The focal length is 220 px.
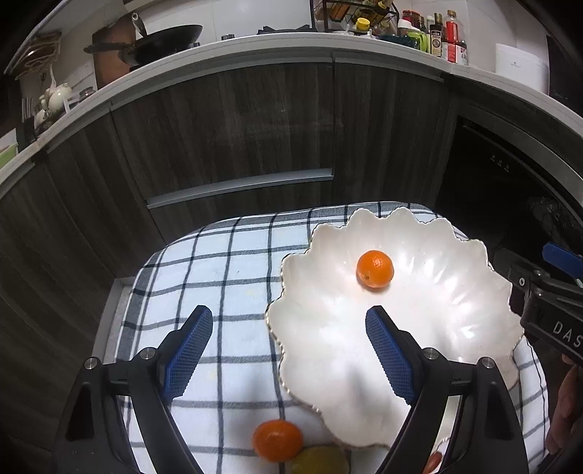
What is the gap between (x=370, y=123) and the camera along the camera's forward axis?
0.519m

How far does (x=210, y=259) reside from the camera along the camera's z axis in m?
0.325

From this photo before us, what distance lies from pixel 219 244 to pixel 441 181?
738 mm

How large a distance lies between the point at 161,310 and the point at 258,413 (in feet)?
0.607

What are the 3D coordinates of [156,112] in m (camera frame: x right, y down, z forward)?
(-0.335, -0.345, 0.420)

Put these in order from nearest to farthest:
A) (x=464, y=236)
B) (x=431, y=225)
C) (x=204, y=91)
1. (x=431, y=225)
2. (x=464, y=236)
3. (x=204, y=91)

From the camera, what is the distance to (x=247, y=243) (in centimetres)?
34.3

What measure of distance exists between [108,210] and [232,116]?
0.532 metres

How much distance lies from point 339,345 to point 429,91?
70.0 cm

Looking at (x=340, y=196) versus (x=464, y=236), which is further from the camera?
(x=340, y=196)

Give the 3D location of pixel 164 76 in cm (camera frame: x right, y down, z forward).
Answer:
(-29.7, -41.1, 35.4)

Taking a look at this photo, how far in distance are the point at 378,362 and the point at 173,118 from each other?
641 mm

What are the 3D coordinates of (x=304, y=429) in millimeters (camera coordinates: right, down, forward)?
(16, 174, 163)

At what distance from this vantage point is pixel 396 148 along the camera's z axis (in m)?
0.577

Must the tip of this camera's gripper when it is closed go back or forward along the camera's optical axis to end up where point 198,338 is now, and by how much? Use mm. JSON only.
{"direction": "back", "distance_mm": 40}

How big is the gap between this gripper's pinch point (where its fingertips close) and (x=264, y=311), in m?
0.140

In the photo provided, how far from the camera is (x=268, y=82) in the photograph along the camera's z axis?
1.386ft

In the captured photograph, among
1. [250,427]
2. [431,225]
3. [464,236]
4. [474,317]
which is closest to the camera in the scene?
[250,427]

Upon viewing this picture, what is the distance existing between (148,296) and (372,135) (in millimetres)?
651

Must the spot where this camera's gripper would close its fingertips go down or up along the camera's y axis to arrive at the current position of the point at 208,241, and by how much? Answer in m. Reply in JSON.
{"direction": "up", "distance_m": 0.045}

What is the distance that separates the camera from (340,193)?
0.680 meters

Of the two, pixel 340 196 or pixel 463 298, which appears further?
pixel 340 196

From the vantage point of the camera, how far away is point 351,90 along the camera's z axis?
17.68 inches

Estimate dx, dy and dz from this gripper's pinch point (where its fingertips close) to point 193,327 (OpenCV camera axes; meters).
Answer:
(-0.041, 0.000, -0.043)

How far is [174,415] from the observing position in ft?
0.548

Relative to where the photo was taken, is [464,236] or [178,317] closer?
[178,317]

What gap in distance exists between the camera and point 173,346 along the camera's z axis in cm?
7.3
